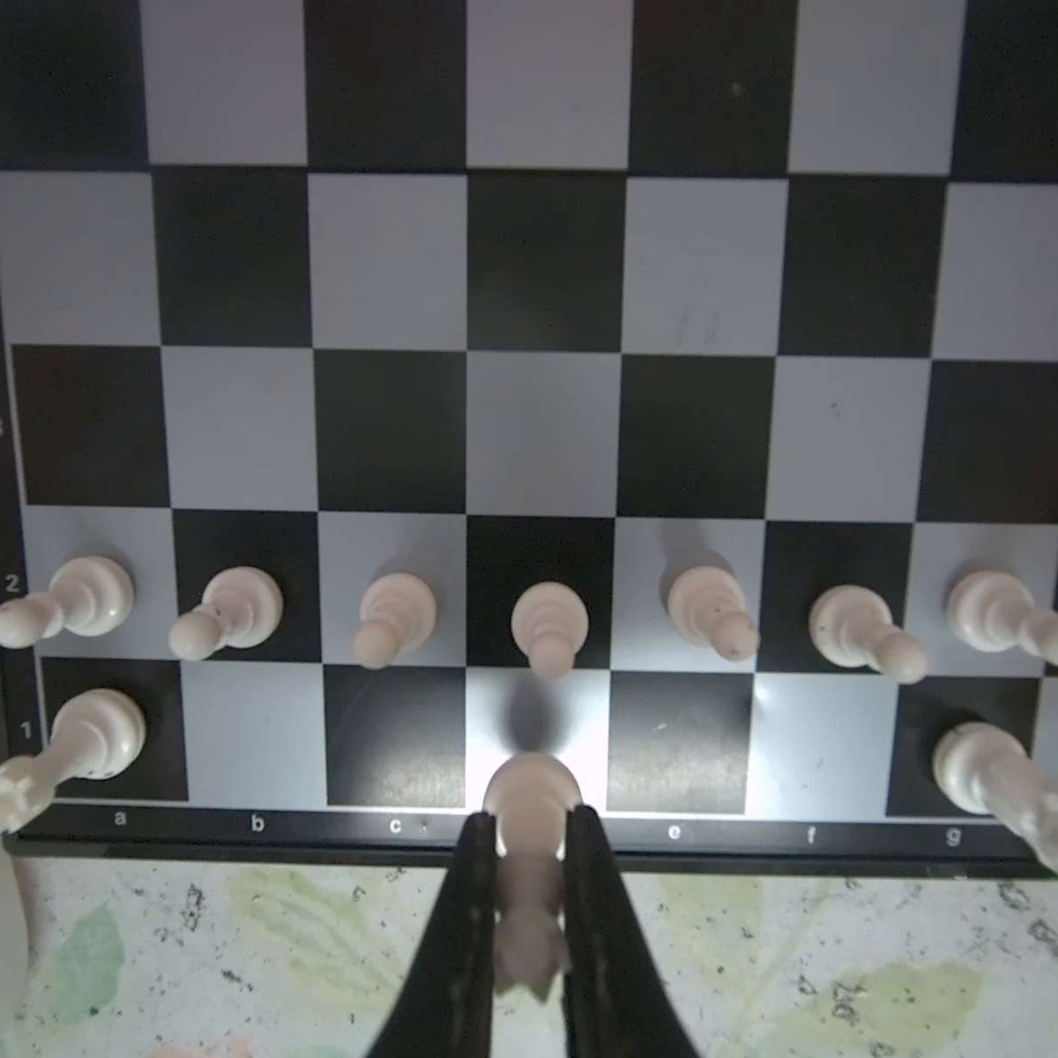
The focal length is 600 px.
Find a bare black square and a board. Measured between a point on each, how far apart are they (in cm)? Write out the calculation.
Bare black square: at (92, 398), depth ≈ 12.5 cm
Board: at (486, 295), depth ≈ 12.1 cm
Gap across the image ≈ 8.5 cm
Depth gap = 12.5 - 12.1 = 0.4 cm
Straight-line distance = √(gap across the image² + depth gap²) = √(8.5² + 0.4²) = 8.5 cm
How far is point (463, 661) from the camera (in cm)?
13.1
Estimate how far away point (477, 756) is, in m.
0.13
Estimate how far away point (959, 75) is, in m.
0.12
